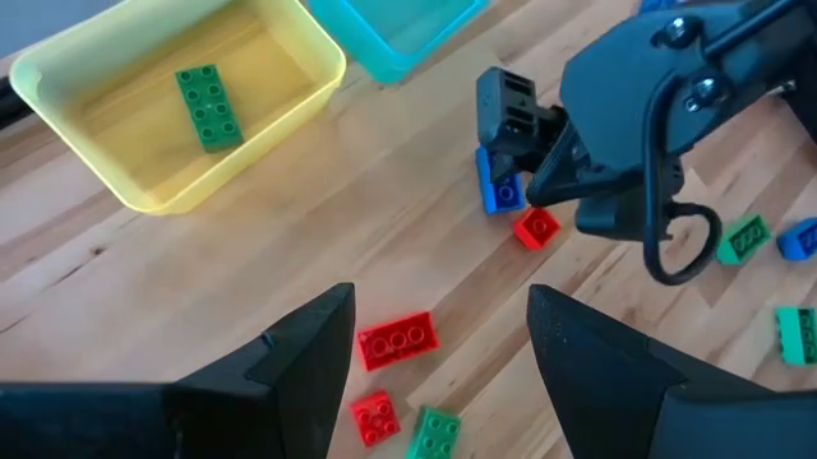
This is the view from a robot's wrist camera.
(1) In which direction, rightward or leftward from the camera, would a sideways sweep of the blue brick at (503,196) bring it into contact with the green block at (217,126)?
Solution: Leftward.
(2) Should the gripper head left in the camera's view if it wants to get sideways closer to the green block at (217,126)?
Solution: Yes.
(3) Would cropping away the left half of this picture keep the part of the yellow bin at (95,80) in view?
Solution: No.
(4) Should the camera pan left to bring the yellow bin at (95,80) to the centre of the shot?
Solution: Yes.
